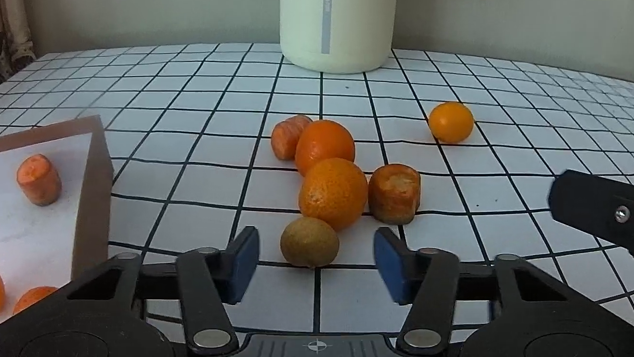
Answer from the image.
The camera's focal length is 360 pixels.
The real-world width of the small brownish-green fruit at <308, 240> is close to 2.8 cm.
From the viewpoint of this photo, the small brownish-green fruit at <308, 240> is 16.3 cm away.
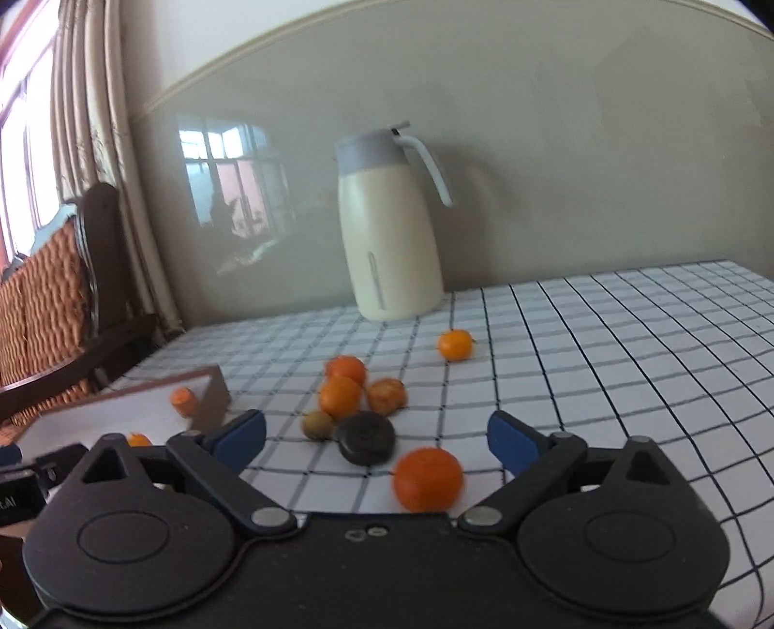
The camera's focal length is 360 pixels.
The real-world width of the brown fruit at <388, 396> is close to 3.4 cm.
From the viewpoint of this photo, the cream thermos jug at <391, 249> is 47.1 cm away.
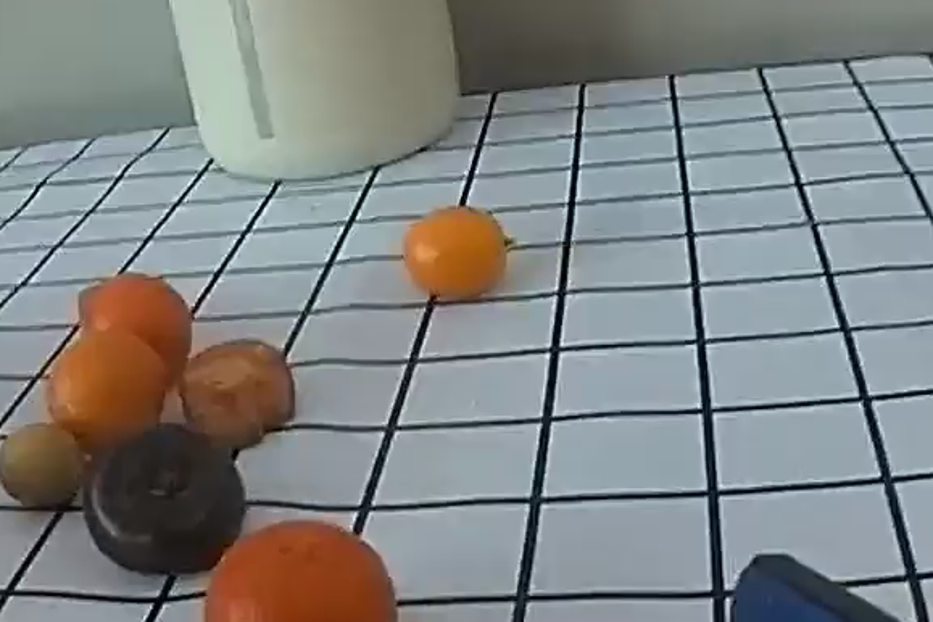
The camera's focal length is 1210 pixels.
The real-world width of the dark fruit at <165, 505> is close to 4.3 cm.
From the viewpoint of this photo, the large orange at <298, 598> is 24.8 cm away.
